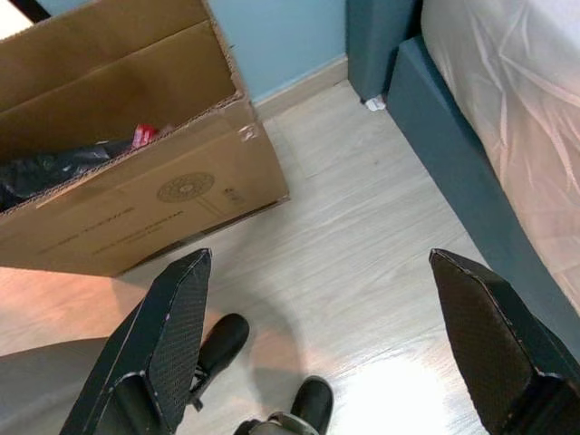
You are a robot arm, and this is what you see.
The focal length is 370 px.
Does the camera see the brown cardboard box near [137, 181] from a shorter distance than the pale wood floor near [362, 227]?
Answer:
yes
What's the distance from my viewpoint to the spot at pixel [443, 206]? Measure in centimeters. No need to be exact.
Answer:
67 centimetres
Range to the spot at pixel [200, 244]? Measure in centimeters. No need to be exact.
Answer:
72 centimetres
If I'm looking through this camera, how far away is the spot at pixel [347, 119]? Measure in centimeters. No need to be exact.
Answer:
75 centimetres
